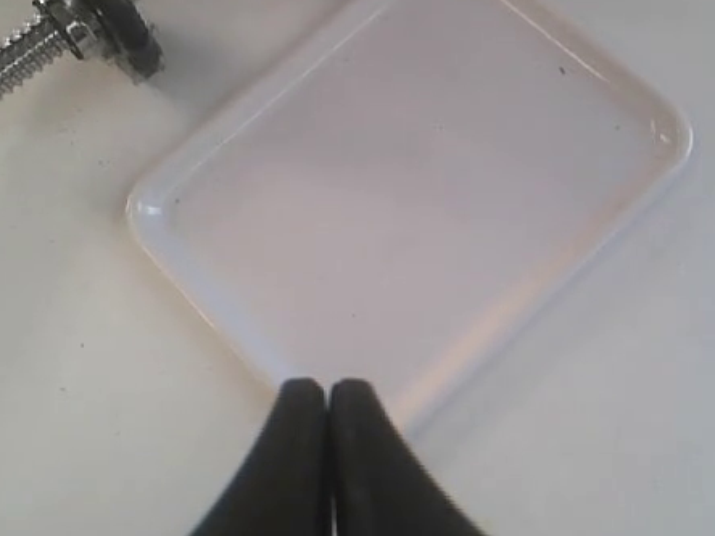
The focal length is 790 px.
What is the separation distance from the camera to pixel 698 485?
40.4 centimetres

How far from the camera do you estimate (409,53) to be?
1.612ft

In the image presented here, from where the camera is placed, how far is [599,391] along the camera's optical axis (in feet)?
1.375

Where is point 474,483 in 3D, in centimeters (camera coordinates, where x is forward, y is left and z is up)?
(40.0, -5.8, -10.8)

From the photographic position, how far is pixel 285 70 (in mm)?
486

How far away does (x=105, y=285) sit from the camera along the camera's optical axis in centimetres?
43.4

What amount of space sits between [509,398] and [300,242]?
140mm

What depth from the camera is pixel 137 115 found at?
18.67 inches

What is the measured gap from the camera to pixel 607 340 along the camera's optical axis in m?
0.429

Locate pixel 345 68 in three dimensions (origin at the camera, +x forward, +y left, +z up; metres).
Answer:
(0.486, 0.008, 0.122)

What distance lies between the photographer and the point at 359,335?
1.392 feet

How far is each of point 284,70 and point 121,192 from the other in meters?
0.124

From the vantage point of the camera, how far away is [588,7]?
20.07 inches

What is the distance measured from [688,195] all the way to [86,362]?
0.346m

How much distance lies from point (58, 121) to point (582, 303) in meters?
0.321

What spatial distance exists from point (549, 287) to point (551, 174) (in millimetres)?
69

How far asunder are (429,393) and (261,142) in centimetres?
17.6

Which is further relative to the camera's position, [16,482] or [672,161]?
[672,161]

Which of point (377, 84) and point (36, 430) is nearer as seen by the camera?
point (36, 430)

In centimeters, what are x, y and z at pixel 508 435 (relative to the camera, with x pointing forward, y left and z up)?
(40.9, -7.6, -8.5)

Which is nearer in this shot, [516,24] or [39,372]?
[39,372]
